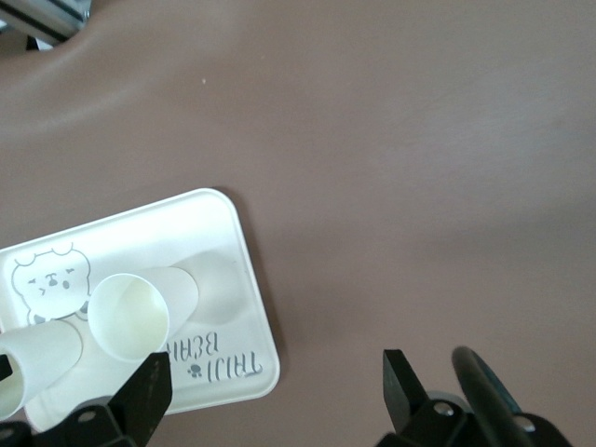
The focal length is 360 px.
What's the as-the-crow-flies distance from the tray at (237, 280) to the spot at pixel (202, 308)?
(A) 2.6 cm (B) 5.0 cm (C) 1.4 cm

B

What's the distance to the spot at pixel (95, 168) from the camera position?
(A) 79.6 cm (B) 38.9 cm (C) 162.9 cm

B

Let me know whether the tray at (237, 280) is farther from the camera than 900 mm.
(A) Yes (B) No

B

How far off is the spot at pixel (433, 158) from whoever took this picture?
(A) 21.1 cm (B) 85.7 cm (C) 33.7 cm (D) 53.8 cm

C

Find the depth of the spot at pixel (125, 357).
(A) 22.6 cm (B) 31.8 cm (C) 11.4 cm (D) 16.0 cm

B

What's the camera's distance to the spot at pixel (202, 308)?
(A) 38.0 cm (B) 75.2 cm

A

